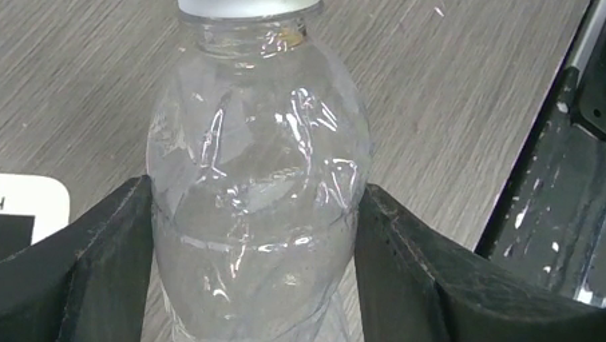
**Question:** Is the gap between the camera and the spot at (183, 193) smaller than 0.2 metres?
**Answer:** Yes.

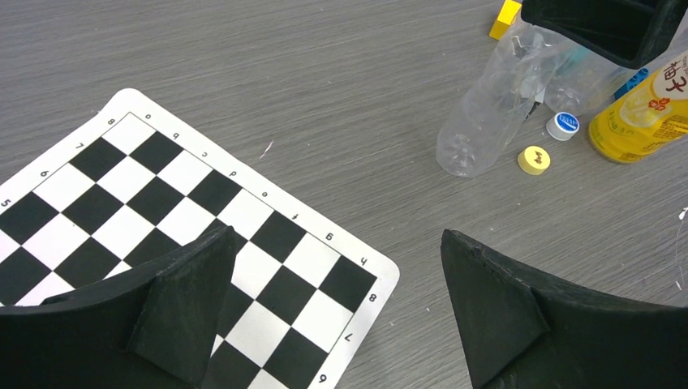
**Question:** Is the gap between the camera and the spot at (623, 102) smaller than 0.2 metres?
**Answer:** No.

